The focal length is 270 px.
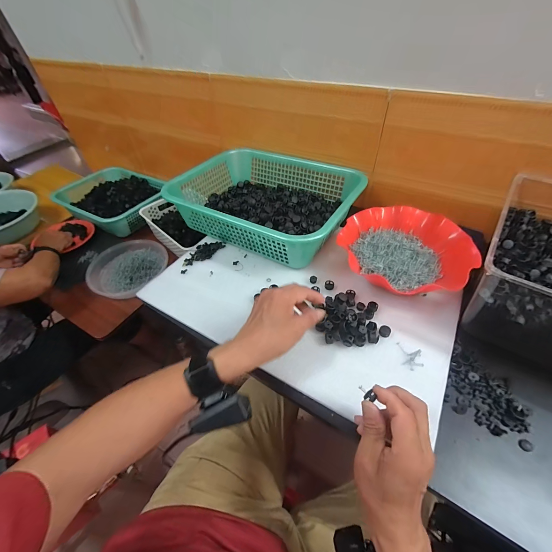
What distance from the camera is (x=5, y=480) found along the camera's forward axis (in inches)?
9.76

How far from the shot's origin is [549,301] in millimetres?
424

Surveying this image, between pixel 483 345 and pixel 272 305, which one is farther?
pixel 483 345

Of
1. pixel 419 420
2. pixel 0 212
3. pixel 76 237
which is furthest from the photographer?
pixel 0 212

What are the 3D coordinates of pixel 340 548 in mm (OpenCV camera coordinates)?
(69, 293, 294)

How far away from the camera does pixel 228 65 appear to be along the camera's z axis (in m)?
0.949

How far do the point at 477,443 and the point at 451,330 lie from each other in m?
0.158

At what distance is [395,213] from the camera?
1.865ft

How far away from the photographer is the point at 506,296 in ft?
1.324

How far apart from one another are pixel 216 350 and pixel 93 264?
0.742m

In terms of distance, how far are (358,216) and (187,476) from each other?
0.558 metres

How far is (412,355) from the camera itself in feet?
1.316

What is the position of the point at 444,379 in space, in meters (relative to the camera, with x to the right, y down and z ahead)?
(0.233, 0.143, 0.378)

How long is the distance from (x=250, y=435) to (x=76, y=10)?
1.732 meters

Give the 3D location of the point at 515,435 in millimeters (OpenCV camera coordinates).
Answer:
(297, 197, 339)

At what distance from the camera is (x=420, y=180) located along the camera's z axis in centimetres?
62.6

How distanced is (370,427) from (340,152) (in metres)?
0.621

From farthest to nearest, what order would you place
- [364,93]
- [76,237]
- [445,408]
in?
1. [76,237]
2. [364,93]
3. [445,408]

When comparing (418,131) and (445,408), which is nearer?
(445,408)

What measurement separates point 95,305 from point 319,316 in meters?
0.713

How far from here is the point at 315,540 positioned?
0.410 m

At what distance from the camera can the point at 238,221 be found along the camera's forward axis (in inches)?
20.43

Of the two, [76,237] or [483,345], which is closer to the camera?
[483,345]
